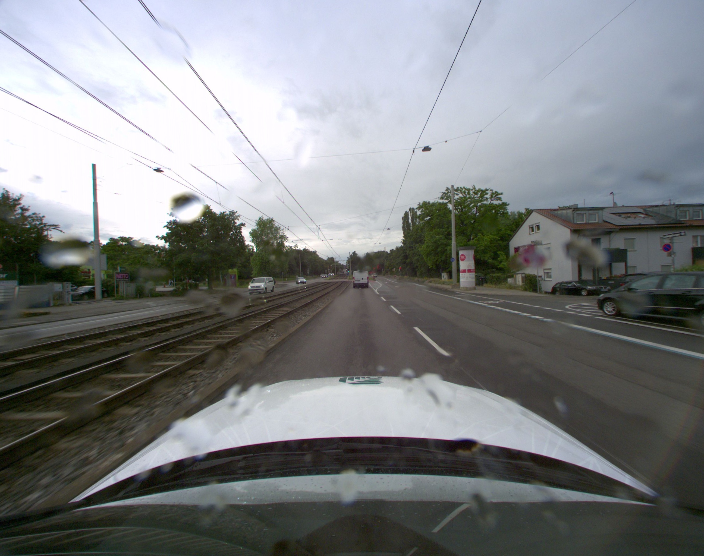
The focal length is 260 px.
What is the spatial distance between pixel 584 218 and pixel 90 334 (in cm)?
3750

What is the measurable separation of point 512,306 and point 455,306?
2.75 meters

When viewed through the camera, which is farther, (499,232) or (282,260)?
(282,260)

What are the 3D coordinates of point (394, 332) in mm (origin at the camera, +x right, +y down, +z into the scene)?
(1077, 1588, 7616)

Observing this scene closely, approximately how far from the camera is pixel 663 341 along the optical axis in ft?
19.8

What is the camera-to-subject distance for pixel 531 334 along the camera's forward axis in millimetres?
6922

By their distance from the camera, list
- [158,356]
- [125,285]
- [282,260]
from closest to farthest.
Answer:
[158,356]
[125,285]
[282,260]

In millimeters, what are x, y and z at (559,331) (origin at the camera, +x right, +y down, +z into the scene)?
(5576, 1506, 7250)

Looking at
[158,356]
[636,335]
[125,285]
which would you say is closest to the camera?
[158,356]

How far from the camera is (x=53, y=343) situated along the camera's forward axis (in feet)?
24.4

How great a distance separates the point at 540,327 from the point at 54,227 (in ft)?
163

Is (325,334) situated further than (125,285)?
No

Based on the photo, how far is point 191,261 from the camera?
3169 cm

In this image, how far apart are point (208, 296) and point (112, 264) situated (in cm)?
6025

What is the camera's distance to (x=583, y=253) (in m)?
25.3

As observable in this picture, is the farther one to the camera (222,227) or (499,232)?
(499,232)

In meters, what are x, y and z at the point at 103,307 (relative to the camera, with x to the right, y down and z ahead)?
(-18.68, 2.27, 19.40)

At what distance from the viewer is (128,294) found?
27.9 meters

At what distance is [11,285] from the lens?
1808 centimetres

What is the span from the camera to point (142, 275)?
3273 centimetres

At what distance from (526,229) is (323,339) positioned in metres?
33.9

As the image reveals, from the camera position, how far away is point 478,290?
2441 cm

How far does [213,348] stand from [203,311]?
26.4ft
